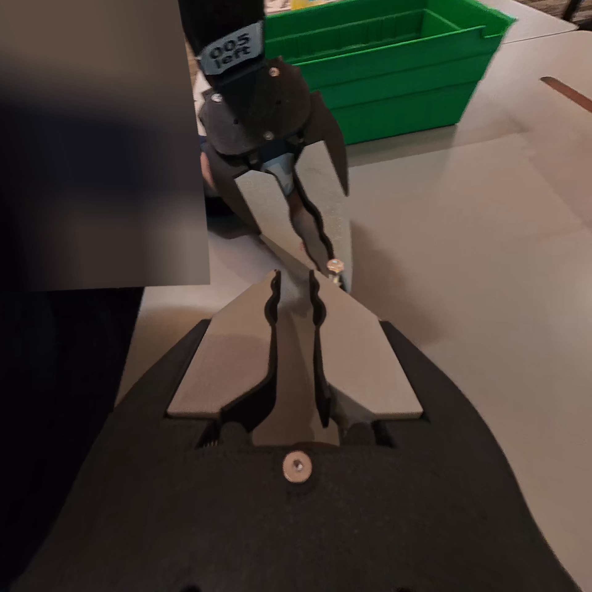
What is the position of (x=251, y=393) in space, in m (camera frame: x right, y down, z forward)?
(-0.012, 0.026, 0.068)

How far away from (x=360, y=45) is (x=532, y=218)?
39.0 centimetres

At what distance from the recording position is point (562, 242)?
0.23 meters

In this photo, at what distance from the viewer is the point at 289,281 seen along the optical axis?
0.813 feet

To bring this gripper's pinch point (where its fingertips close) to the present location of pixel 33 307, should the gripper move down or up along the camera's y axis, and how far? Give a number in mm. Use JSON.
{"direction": "down", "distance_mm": 25}

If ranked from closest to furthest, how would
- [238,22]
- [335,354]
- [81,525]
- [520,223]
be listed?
[81,525]
[335,354]
[238,22]
[520,223]

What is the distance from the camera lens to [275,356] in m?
0.08

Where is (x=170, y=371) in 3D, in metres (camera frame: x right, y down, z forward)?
(-0.037, 0.022, 0.074)

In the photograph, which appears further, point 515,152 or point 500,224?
point 515,152

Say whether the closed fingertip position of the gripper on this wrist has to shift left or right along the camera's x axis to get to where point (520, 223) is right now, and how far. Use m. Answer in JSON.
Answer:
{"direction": "right", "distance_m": 0.228}

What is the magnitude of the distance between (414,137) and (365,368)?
1.300ft

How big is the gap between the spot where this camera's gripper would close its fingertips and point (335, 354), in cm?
8.1

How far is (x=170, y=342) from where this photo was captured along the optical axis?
0.23 m

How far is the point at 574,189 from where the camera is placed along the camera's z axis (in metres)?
0.27

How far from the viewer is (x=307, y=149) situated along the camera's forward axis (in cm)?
16.4

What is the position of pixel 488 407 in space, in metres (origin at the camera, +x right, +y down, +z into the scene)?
(0.134, 0.078, 0.173)

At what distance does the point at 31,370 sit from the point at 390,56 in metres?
0.47

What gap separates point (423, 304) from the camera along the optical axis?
21.8 centimetres

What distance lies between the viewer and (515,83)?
39.5cm

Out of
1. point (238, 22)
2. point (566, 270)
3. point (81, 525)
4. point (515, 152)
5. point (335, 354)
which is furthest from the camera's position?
point (515, 152)

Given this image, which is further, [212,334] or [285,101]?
[285,101]

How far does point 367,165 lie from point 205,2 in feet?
0.86

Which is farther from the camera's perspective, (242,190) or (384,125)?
(384,125)

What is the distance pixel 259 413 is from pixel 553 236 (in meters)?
0.32

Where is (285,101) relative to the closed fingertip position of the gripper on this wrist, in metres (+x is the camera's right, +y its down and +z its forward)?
(-0.006, -0.111, 0.008)

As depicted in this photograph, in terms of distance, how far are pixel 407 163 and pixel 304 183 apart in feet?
0.76

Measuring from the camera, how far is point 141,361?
0.22m
